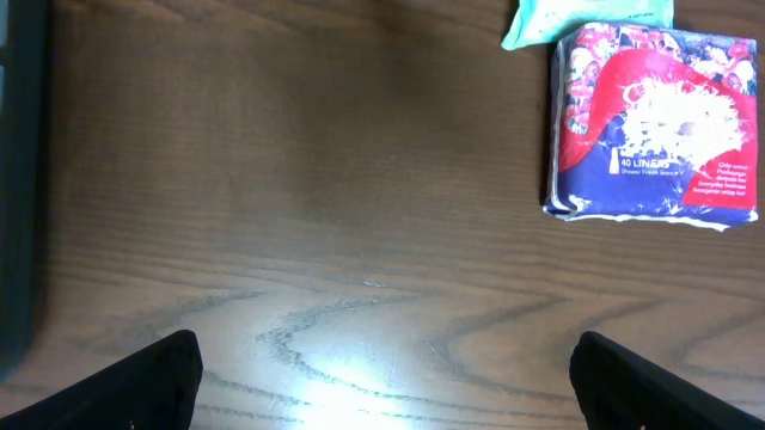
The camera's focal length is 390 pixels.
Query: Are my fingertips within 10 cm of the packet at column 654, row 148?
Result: no
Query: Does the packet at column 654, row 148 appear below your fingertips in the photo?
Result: no
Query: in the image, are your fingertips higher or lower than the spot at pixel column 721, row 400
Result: higher
